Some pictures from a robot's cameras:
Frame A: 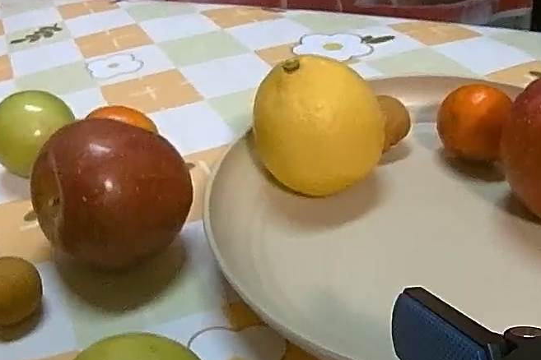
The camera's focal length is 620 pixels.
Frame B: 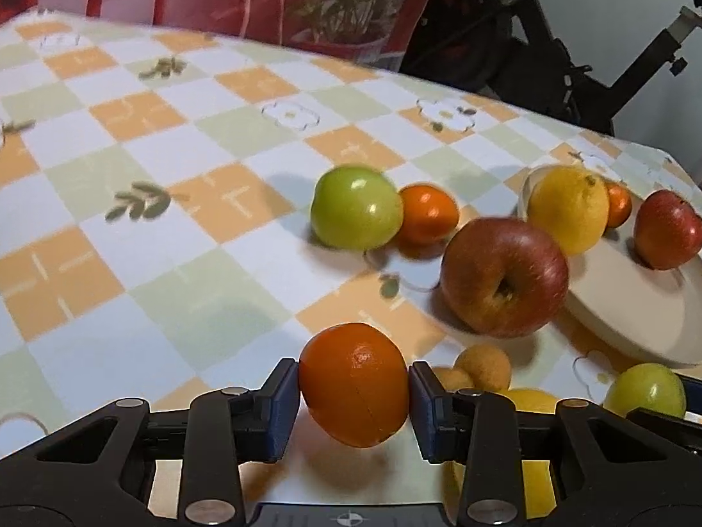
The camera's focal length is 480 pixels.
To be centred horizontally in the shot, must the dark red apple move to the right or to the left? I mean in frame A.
right
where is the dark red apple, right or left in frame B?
right
